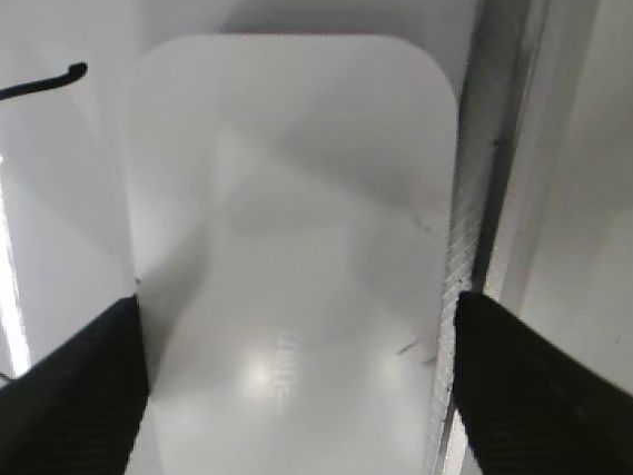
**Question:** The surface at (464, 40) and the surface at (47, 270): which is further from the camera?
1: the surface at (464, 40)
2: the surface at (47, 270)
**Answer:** 2: the surface at (47, 270)

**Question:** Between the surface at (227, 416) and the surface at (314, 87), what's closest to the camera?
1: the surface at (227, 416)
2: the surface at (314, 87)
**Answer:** 2: the surface at (314, 87)

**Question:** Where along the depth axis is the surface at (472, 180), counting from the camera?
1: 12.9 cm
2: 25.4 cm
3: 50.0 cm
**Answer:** 1: 12.9 cm

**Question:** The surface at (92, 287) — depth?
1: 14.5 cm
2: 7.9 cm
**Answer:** 1: 14.5 cm

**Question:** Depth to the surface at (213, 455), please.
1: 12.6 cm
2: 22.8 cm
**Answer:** 1: 12.6 cm

